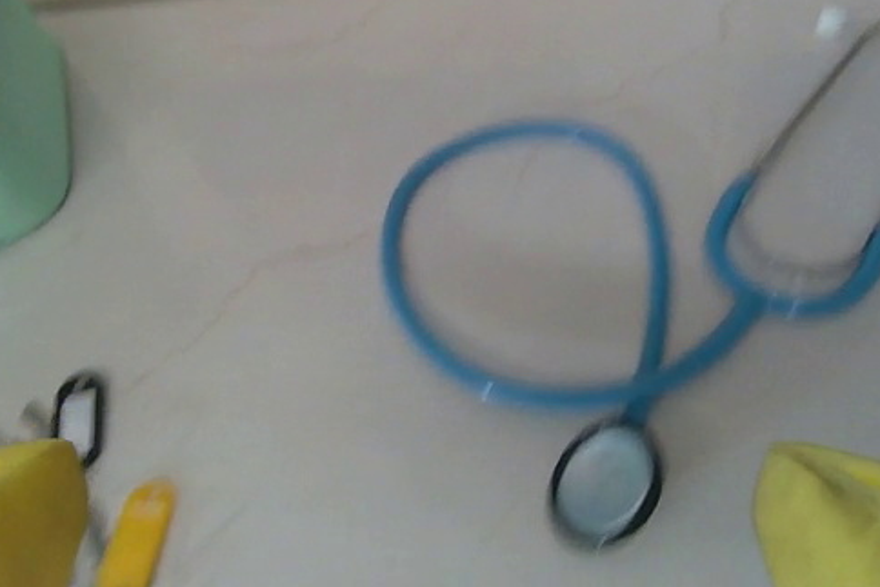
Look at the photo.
Prompt: Would a sideways shift to the camera's left take the gripper toward or away from the yellow tag located at (126, 573)? Answer in JSON.
Response: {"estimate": "toward"}

Prompt: If the image centre were the origin and the x-axis pointed right, would the yellow tag located at (126, 573)'s x value be negative or positive? Answer in JSON.
Response: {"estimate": "negative"}

